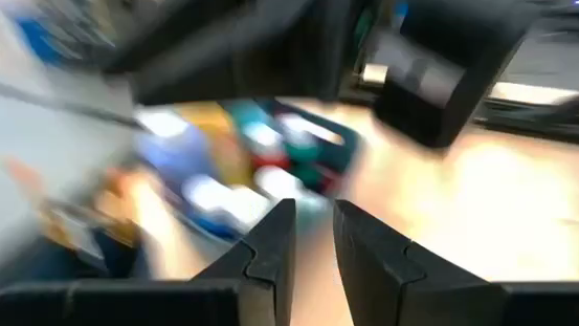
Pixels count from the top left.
Question: Is it the case that point [286, 107] is closer to the camera than point [146, 261]? Return a boolean.
Answer: False

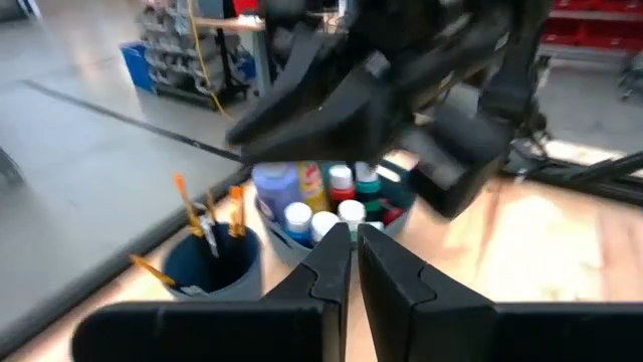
Question: Is it the case that point [212, 71] is closer to the camera than point [110, 67]? Return a boolean.
Answer: True

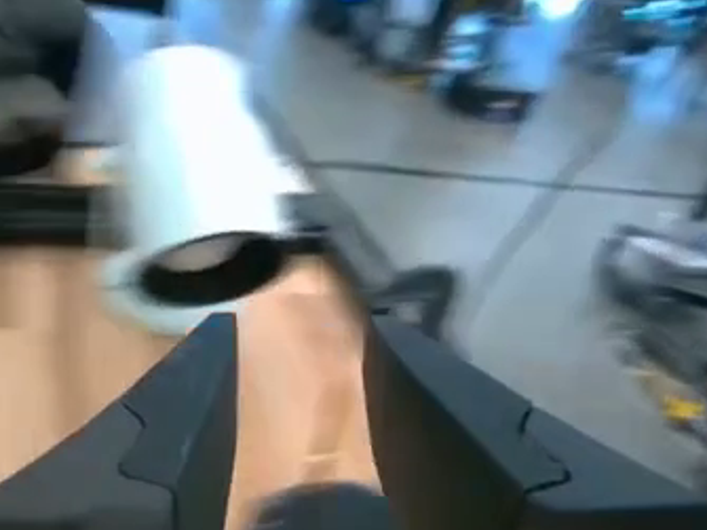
Question: Is it the case that point [258, 155] is closer to the camera than point [659, 376]? Return a boolean.
Answer: True

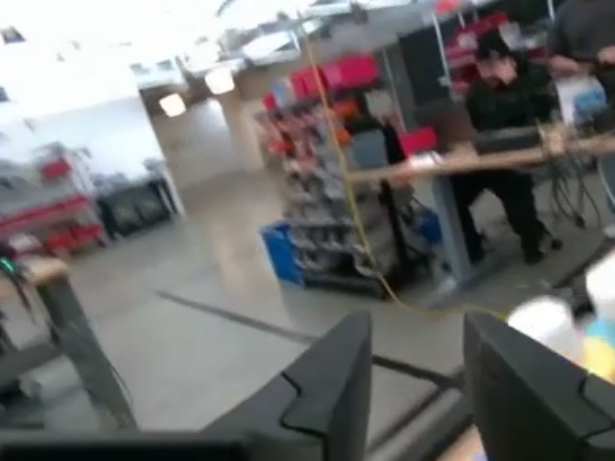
Question: Is it the case that point [132, 55] is closer to the camera than point [116, 425]? Return a boolean.
Answer: False

